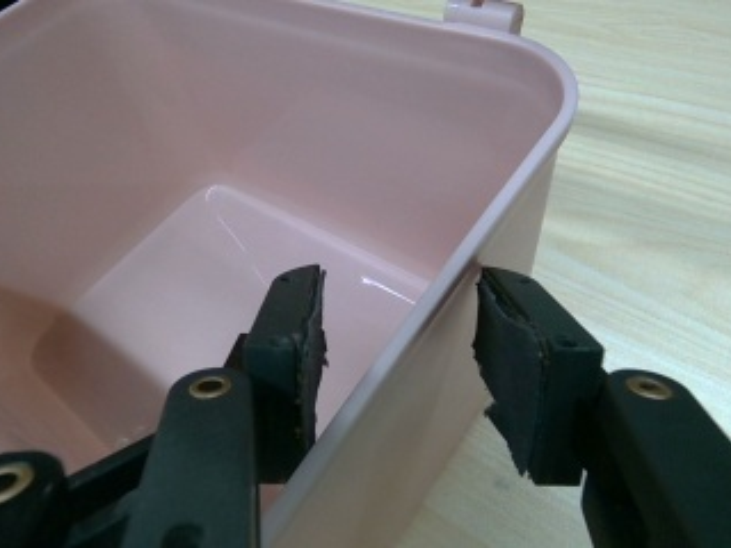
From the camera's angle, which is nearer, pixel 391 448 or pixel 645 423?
pixel 645 423

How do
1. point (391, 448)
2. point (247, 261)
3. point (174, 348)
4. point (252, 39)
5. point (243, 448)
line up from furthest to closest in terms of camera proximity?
point (247, 261) > point (174, 348) > point (252, 39) > point (391, 448) > point (243, 448)

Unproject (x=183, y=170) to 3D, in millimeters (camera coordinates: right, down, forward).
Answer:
(-105, -60, 285)

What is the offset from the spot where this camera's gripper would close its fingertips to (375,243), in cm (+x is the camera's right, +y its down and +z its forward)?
(-0.2, -2.2, 13.3)

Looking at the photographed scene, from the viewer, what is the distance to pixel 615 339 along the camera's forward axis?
208mm

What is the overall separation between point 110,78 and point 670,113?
297 millimetres

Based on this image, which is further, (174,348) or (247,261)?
(247,261)

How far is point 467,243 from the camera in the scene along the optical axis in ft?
0.298

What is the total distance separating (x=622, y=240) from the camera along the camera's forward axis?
9.27 inches

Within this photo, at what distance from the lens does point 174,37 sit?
23.2 cm

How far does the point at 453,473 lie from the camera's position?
0.188 metres

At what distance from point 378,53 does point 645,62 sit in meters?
0.220

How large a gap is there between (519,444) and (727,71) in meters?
0.315

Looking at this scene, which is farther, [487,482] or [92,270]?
[92,270]

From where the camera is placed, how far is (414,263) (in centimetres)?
23.7

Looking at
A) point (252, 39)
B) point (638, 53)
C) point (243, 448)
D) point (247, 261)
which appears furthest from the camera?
point (638, 53)

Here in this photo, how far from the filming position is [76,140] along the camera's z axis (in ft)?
0.772

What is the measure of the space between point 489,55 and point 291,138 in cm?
11.3

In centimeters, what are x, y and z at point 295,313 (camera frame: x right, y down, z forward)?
(-1.1, 0.7, 8.2)

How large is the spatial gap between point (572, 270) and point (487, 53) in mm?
121

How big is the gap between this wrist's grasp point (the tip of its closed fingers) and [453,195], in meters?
0.097

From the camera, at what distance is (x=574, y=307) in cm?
22.0

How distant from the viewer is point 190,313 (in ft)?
0.811

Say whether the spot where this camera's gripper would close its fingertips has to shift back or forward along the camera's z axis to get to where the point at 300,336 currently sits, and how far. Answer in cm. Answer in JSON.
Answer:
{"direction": "back", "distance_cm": 3.7}

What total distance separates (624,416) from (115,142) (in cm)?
26.1

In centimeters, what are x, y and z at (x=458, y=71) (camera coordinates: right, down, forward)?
(3.0, -6.6, 16.3)

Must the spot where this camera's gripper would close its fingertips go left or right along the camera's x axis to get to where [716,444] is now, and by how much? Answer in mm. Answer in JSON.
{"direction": "right", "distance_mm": 34}
